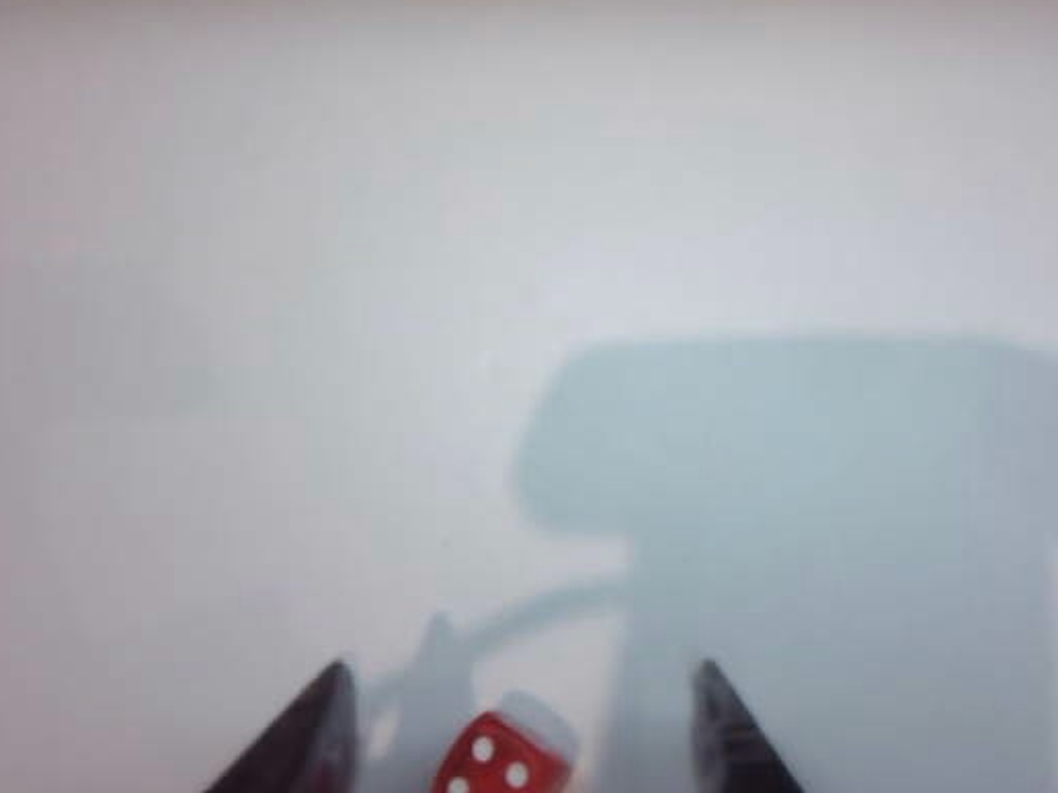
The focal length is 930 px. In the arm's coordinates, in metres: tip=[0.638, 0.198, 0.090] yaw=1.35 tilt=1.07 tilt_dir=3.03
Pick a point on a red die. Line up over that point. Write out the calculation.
Red die: at (501, 759)
Where the gripper would land: (591, 698)
Offset right in the picture ≈ -0.008 m
Offset up in the picture ≈ -0.008 m
Picture right, in the arm's axes = (cos(yaw), sin(yaw)) = (cos(1.35), sin(1.35)) = (0.219, 0.976)
Picture up, in the arm's axes = (-sin(yaw), cos(yaw)) = (-0.976, 0.219)
Move = offset right × picture right + offset up × picture up = -0.008 × (0.219, 0.976) + (-0.008) × (-0.976, 0.219) = (0.006, -0.010) m
New position = tip + move = (0.638, 0.198) + (0.006, -0.010) = (0.644, 0.188) m
Distance to move = √(0.006² + (-0.010)²) = 0.012 m
Lined up before the move (within 0.02 m)? 0.012 < 0.02, so yes
